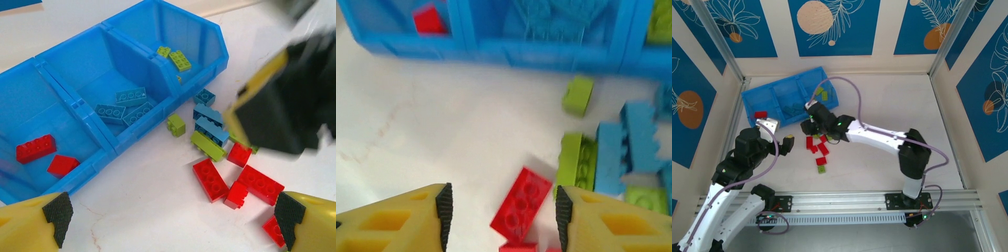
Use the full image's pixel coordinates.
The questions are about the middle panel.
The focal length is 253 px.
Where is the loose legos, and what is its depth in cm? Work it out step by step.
Position in the image: (611, 151)
Edge pixels: (596, 159), (621, 160)
Size in the image = sqrt((621 - 596)^2 + (160 - 159)^2) = 25 px
Real size: about 2.1 cm
Depth = focal length * real size / size in the image = 253 * 2.1 / 25 = 21.3 cm
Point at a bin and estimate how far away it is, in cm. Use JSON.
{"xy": [489, 52], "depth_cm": 26.0}
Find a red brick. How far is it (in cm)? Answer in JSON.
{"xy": [520, 202], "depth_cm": 23.3}
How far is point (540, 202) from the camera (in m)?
0.230
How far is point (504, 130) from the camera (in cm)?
28.3
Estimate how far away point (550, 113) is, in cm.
27.7
